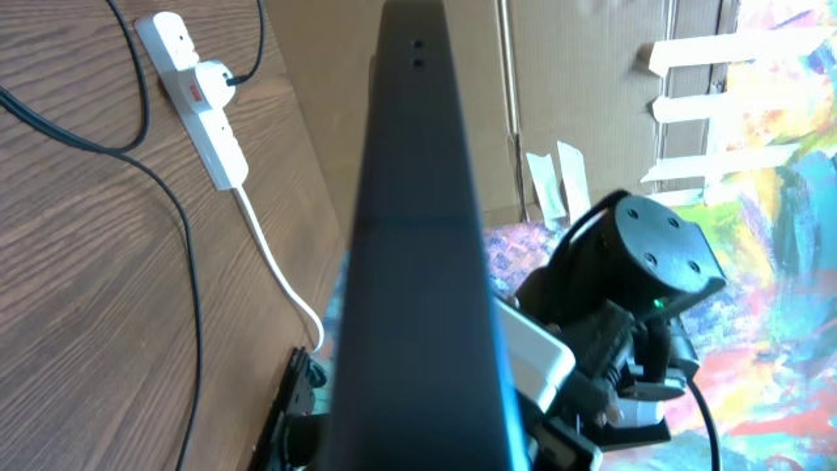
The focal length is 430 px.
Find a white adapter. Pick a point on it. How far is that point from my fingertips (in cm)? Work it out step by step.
Where the fingertips would meet: pixel (415, 386), depth ≈ 9.5 cm
White adapter: pixel (192, 79), depth ≈ 46.3 cm
Ahead = object depth - fingertip depth = 46.3 - 9.5 = 36.8 cm
Right of the fingertips ≈ -24.8 cm
Down from the fingertips ≈ -20.6 cm
Distance = √(ahead² + right² + down²) = √(36.8² + (-24.8)² + (-20.6)²) = 48.9 cm
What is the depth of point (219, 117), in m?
0.523
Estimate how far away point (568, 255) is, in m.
0.234
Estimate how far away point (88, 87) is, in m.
0.378
